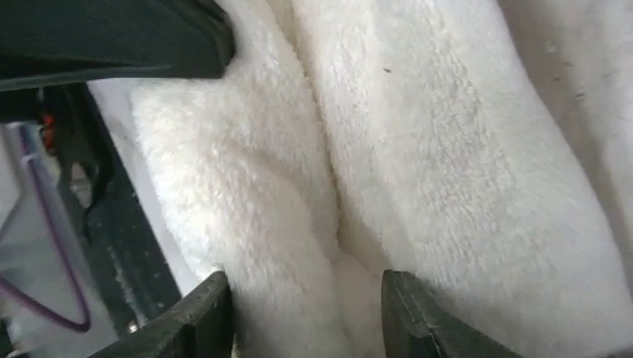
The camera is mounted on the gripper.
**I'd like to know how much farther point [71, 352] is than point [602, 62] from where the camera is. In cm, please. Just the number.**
41.8

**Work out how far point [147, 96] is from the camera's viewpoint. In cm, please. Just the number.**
15.4

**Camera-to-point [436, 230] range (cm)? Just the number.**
12.9

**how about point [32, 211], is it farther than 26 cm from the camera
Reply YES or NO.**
YES

